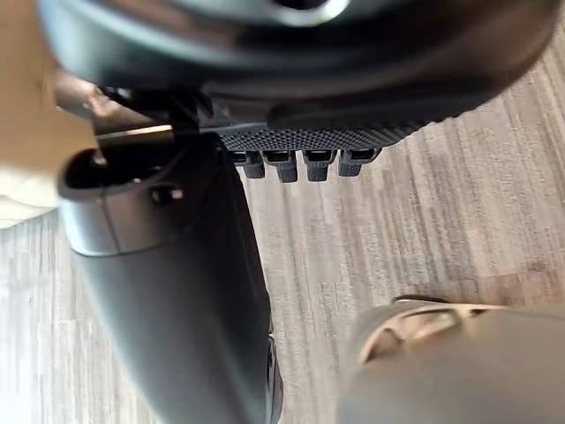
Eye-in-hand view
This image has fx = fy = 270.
Ranking the point at (198, 203) and the point at (395, 248) by depth, the farther comes out as the point at (395, 248).
The distance from the camera to the point at (37, 309) comes out to 1.052m.
In this image, the depth of the point at (43, 358) is roughly 1.003m.
Given the point at (7, 271) and the point at (429, 25), the farther one from the lens is the point at (7, 271).
A string stretched from the point at (43, 358) to the point at (37, 309) would measure 0.190m.
From the lens, the point at (353, 256) is about 0.631m away.
